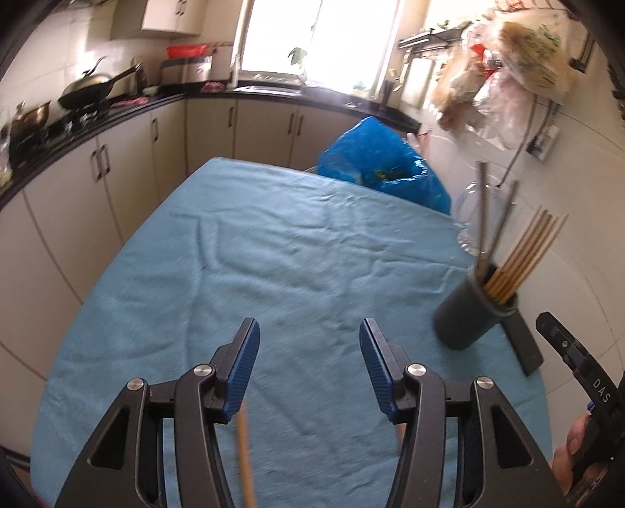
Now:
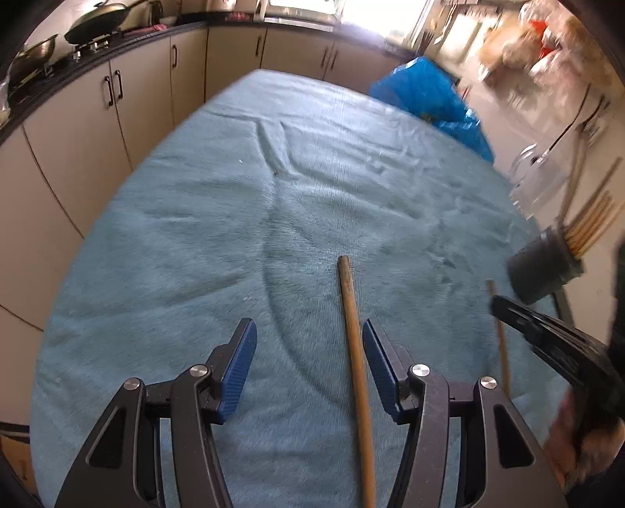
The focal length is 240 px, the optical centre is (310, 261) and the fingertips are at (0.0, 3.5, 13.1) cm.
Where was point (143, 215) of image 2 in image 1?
[115, 299]
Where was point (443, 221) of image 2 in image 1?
[349, 290]
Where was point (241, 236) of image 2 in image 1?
[173, 317]
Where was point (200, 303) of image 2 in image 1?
[147, 358]
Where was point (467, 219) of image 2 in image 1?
[383, 281]
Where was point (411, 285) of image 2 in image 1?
[300, 349]
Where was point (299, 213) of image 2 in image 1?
[213, 299]
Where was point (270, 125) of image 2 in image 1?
[207, 222]
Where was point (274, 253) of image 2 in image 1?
[192, 329]
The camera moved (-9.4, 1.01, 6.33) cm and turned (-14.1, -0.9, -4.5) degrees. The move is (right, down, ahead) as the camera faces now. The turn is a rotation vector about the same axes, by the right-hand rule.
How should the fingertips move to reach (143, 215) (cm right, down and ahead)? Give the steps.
Match in image 1: (115, 299)
Lens distortion: too large to triangulate
Depth by eye: about 15.0 cm
Right of the camera: about -12.9 cm
Down from the camera: about -3.5 cm
From the fingertips = (right, down, depth) - fingertips = (-12.9, -3.5, 15.0) - (0.0, 3.5, 13.1) = (-12.9, -7.0, 1.9) cm
Between the fingers? no
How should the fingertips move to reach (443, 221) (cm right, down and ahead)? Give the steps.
Match in image 1: (349, 290)
Lens distortion: too large to triangulate
Depth by eye: about 23.7 cm
Right of the camera: about 14.9 cm
Down from the camera: about -4.4 cm
From the fingertips = (right, down, depth) - fingertips = (14.9, -4.4, 23.7) - (0.0, 3.5, 13.1) = (14.9, -7.9, 10.6) cm
Between the fingers? no
